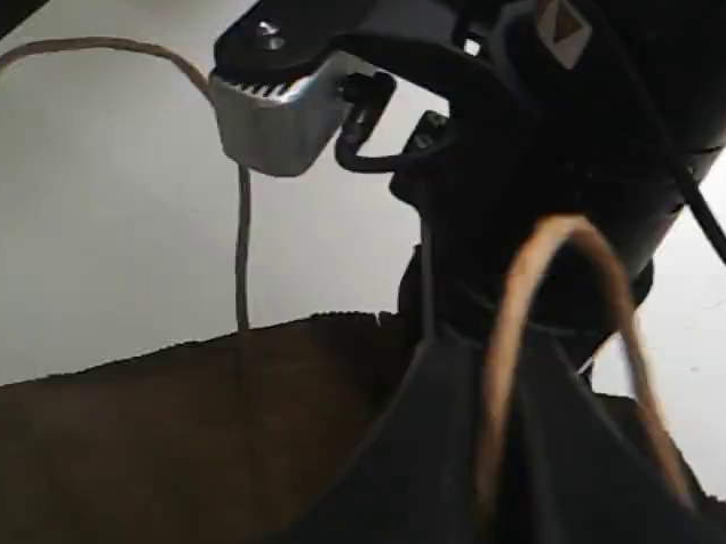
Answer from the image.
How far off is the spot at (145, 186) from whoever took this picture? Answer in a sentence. From the viewpoint of this photo, the spot at (145, 186) is 54.1cm away.
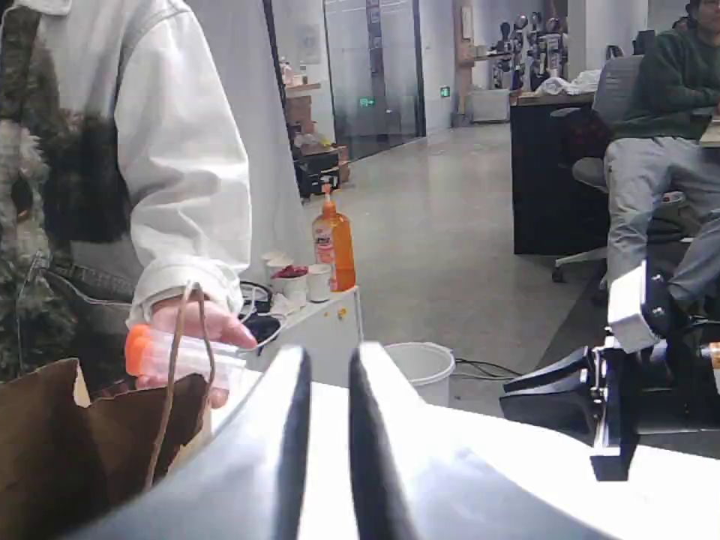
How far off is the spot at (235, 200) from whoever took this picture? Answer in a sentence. From the viewpoint of this photo, the spot at (235, 200) is 69.1cm away.
